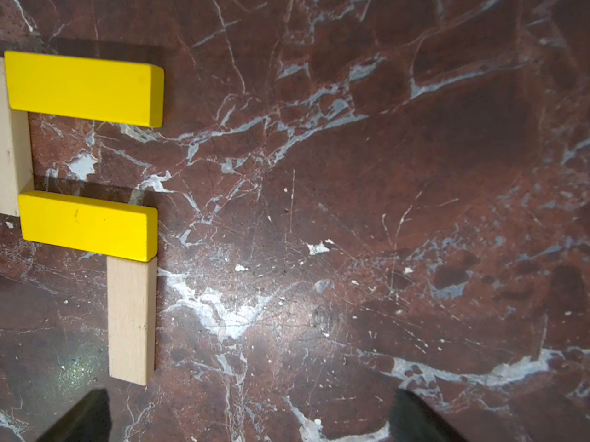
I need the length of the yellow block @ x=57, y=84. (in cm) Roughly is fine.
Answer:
Approximately 9 cm
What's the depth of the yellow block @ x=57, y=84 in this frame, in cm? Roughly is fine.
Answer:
Approximately 17 cm
